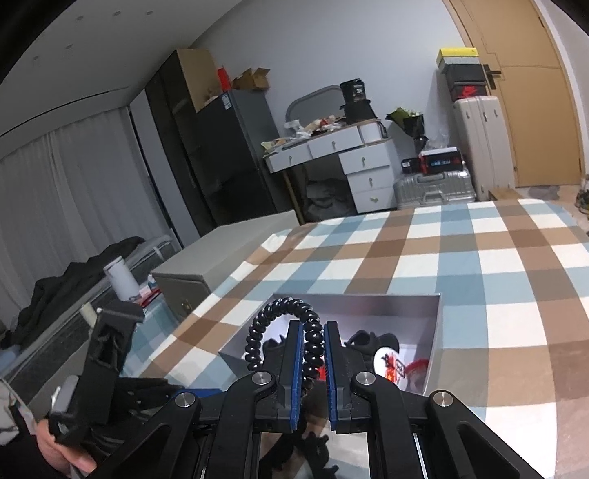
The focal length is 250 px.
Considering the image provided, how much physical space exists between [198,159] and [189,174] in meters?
0.262

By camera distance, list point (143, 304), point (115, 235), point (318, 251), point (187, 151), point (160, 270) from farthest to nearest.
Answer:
point (115, 235), point (187, 151), point (143, 304), point (160, 270), point (318, 251)

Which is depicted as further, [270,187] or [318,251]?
[270,187]

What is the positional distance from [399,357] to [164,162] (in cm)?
316.7

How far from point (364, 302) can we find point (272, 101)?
2424mm

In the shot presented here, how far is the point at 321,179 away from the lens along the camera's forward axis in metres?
2.249

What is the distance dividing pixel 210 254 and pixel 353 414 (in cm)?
62.9

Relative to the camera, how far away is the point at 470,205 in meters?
0.448

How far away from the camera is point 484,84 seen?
100.2cm

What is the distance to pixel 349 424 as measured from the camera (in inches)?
2.18

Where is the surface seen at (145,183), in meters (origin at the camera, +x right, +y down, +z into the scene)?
(-2.021, -0.798, 2.918)

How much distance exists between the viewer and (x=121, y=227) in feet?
8.922

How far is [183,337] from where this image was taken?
0.380m

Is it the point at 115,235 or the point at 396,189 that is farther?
the point at 115,235

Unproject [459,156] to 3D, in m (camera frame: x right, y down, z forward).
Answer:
(0.866, -0.468, 1.083)

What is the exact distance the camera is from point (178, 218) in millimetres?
2980

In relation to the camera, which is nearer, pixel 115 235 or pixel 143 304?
pixel 143 304

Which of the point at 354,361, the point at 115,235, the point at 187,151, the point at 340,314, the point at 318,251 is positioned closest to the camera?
the point at 354,361

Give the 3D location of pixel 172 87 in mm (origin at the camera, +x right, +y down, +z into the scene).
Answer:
(-1336, -1666, 2135)

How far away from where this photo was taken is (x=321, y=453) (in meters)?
0.136

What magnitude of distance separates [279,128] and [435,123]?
1.407 metres

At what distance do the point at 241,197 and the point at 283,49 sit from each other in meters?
1.493

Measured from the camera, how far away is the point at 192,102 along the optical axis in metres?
2.104
